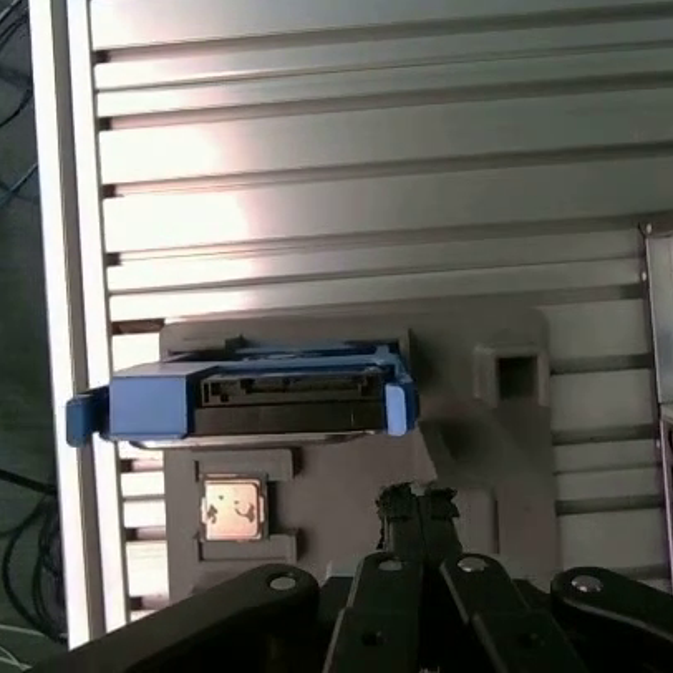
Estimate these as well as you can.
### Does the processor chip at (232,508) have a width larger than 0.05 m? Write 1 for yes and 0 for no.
0

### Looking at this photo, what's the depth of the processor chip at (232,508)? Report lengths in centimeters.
approx. 35.5 cm

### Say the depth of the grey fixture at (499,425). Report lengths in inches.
approx. 14.4 in

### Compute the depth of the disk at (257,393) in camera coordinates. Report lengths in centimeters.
approx. 22.0 cm

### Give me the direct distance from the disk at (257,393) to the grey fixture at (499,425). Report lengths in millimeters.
approx. 189 mm

